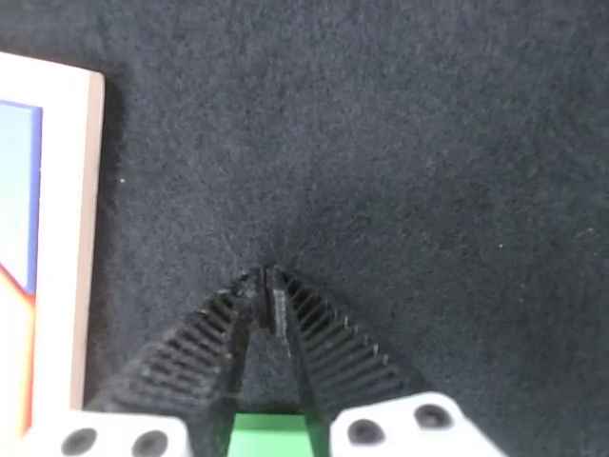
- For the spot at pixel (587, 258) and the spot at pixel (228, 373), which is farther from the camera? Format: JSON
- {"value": "spot at pixel (587, 258)"}
